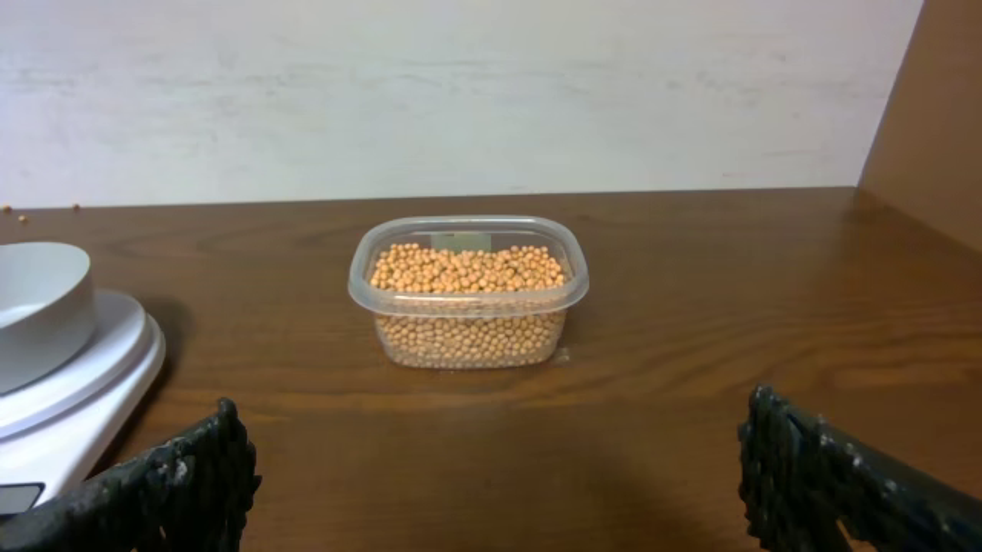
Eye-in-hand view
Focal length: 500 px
Prompt: which direction does the bowl at column 46, row 281 have to move sideways to be centered in the pic?
Response: Right.

Prompt: Are the fingers to the left of the white scale at column 66, row 413?
Response: No.

Prompt: Taking the white scale at column 66, row 413 as the starting point, is the bowl at column 46, row 281 up or down in the frame?
Response: Up.

Prompt: In the direction the gripper is pointing, would moving 5 inches leave the fingertips short of the bowl at column 46, row 281?
Response: Yes.

